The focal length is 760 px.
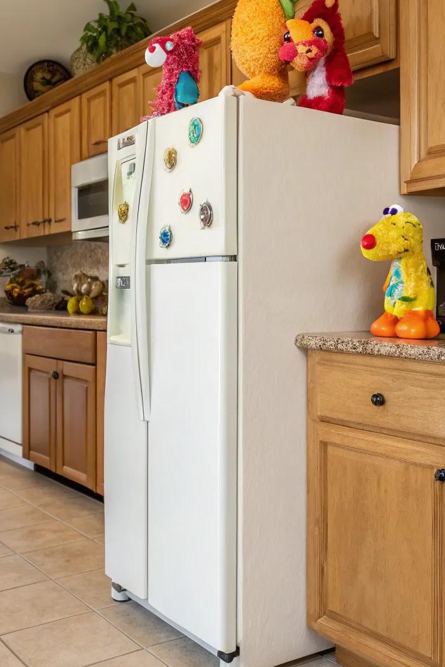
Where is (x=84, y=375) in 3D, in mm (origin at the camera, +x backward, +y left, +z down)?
(-3468, 628, 189)

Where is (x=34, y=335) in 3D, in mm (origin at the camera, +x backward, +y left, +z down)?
(-3909, 973, 11)

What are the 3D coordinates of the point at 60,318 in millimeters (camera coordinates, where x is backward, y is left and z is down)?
(-3631, 778, -73)

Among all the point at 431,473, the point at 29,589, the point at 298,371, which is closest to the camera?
the point at 431,473

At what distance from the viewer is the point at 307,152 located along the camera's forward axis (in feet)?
6.86

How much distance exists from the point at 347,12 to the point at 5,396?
2.86m

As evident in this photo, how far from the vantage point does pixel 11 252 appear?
5188mm

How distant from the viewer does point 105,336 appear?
10.9 feet

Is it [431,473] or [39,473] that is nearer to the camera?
[431,473]

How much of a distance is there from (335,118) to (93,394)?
1786mm

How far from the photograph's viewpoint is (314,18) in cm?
217

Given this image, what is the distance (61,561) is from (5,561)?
0.21 m

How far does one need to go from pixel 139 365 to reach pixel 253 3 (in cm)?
115

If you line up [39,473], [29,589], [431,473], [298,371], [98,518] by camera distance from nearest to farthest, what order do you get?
1. [431,473]
2. [298,371]
3. [29,589]
4. [98,518]
5. [39,473]

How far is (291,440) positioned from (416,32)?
48.1 inches

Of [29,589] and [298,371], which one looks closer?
[298,371]

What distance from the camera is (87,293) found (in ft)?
13.7

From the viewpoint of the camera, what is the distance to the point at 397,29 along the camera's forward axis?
2.23 meters

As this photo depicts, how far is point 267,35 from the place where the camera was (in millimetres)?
2215

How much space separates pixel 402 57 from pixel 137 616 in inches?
74.2

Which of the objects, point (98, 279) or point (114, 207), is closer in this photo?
point (114, 207)

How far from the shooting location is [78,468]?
3571mm

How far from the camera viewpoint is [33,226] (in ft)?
15.4
